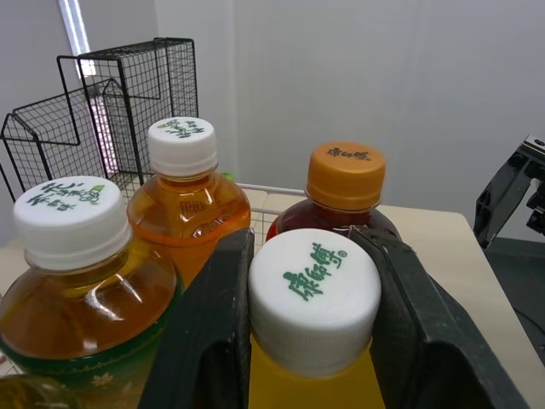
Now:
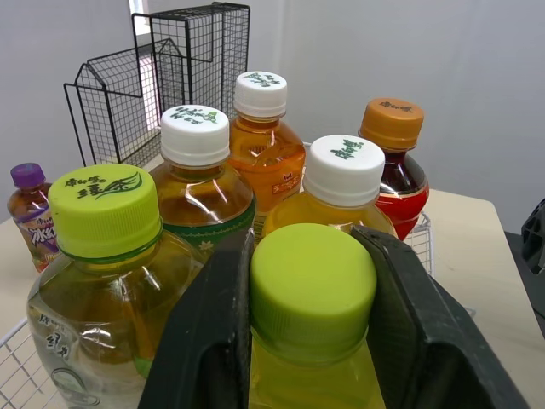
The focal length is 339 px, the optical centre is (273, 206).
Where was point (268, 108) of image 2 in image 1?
[190, 164]
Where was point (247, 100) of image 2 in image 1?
[161, 157]
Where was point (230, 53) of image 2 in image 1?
[177, 88]
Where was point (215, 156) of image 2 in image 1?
[103, 250]
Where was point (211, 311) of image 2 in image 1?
on the gripper
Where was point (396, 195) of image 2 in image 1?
hidden
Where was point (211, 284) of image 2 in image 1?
on the gripper
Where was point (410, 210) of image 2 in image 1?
hidden
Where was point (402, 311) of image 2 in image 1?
on the gripper
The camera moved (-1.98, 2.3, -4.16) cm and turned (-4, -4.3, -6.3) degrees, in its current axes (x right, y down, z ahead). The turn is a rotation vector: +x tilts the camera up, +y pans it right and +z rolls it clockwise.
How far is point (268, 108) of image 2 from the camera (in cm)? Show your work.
Same point in image 1: (190, 164)
Lens distortion: small
Without the rotation = (190, 164) rotated by (4, 4.3, 6.3) degrees = (222, 133)
Shift in x = 222 − 268 = -46 px
Pixels from centre = 222 − 273 = -51 px
Depth = (focal length × move right − pixels from centre × move ahead) ÷ shift = (339 × (-1.98) − (-51) × (-4.16)) ÷ (-46) = (-671.22 − 212.16) ÷ (-46) = -883.38 ÷ (-46) = 19.2 cm
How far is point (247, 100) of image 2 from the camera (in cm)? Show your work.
Same point in image 1: (161, 157)
Lens distortion: small
Without the rotation = (161, 157) rotated by (4, 4.3, 6.3) degrees = (194, 123)
Shift in x = 194 − 247 = -53 px
Pixels from centre = 194 − 273 = -79 px
Depth = (focal length × move right − pixels from centre × move ahead) ÷ shift = (339 × (-1.98) − (-79) × (-4.16)) ÷ (-53) = (-671.22 − 328.64) ÷ (-53) = -999.86 ÷ (-53) = 18.9 cm
